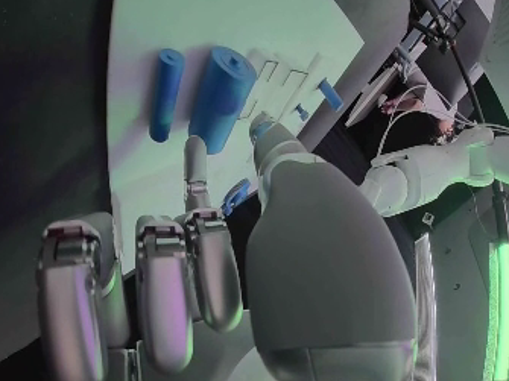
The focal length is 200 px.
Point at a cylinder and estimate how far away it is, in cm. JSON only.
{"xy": [230, 78], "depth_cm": 11.1}
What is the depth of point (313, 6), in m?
0.15
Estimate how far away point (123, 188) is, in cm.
15.7
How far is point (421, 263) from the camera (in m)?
2.04
